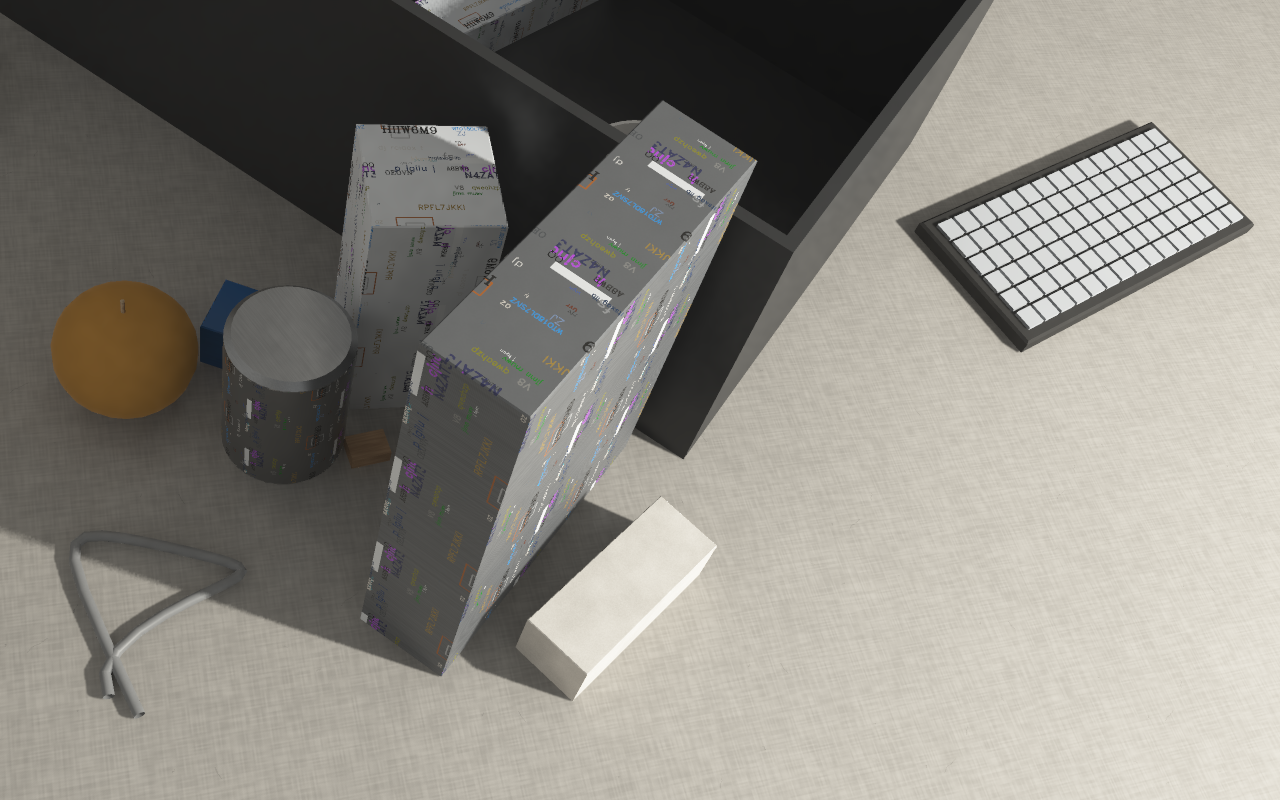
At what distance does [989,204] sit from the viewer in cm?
113.8

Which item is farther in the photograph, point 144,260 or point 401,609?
point 144,260

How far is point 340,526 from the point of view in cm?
85.4

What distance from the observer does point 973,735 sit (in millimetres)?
884

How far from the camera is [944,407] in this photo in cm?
102.9

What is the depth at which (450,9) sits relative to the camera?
106.9cm

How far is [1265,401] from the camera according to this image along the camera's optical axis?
111.7 centimetres

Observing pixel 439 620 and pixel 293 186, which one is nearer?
pixel 439 620

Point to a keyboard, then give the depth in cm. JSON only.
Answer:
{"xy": [1082, 233], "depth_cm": 114.7}

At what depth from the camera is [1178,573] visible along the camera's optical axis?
39.27 inches

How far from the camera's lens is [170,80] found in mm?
959

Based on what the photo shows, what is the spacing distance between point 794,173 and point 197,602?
0.57 meters

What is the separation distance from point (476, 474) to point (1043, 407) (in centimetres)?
55.5

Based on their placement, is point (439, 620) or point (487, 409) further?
point (439, 620)

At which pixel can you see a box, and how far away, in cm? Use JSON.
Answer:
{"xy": [413, 244], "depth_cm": 77.4}

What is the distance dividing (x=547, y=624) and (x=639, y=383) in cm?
14.9

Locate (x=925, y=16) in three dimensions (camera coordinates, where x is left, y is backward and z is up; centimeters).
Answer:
(-22.0, -108.5, 29.6)

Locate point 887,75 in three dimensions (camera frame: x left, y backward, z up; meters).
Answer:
(-0.200, -1.138, 0.262)

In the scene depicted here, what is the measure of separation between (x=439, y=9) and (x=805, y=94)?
0.31 meters
